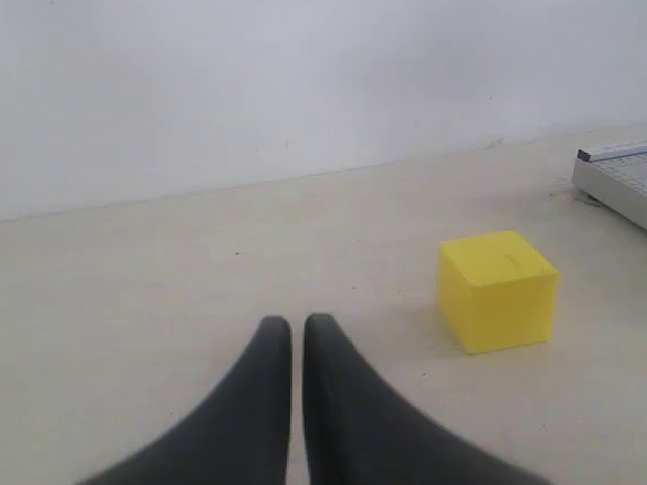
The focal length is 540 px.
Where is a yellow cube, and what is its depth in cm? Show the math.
Location: (496, 291)
Edges: (438, 301), (559, 280)
Size in pixels = sqrt((559 - 438)^2 + (301 - 280)^2) = 123 px
Real size: about 8.9 cm
Depth = focal length * real size / size in pixels = 540 * 8.9 / 123 = 39.1 cm
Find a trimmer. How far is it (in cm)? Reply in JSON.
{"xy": [623, 182], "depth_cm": 51.7}
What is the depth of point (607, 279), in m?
0.450
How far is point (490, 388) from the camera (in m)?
0.361
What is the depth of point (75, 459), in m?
0.343
